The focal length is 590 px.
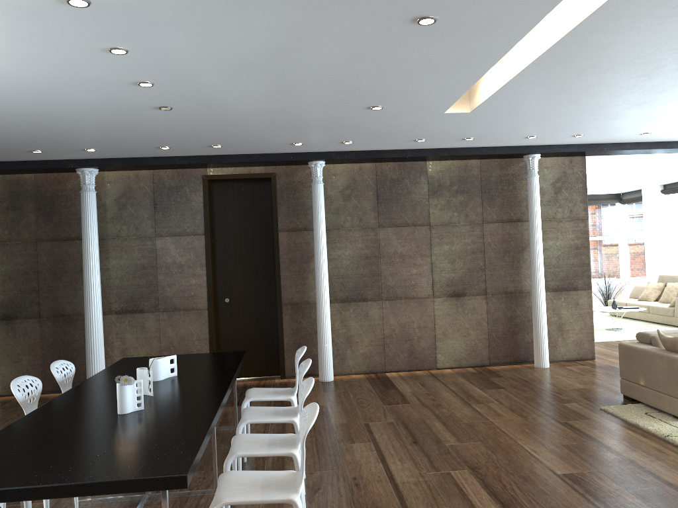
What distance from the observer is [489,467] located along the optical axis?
4.38 metres

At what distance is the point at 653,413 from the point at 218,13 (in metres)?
5.12

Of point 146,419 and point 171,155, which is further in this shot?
point 171,155

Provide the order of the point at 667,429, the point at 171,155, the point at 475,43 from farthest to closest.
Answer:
the point at 171,155 > the point at 667,429 > the point at 475,43

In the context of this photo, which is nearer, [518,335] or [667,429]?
[667,429]

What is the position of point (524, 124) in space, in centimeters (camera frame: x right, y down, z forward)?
(206, -143, 651)

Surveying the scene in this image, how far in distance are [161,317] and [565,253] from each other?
5653mm

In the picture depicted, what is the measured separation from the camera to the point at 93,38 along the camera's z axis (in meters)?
3.52

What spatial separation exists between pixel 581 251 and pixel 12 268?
25.4ft

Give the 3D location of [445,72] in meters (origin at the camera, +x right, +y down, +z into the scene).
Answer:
(0.81, -1.39, 4.49)

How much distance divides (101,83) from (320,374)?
4.66 m

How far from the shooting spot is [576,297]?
8309mm

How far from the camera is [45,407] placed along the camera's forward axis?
150 inches

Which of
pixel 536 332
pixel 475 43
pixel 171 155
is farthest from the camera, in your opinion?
pixel 536 332

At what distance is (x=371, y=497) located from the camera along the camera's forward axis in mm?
3931

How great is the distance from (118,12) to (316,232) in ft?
15.6

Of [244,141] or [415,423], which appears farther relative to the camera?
[244,141]

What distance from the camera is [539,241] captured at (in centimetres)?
796

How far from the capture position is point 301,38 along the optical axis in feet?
12.0

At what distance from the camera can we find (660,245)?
13.9 m

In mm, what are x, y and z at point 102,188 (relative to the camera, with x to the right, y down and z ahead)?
(-3128, -864, 7780)

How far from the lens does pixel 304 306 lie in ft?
26.2

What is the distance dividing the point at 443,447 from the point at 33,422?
122 inches
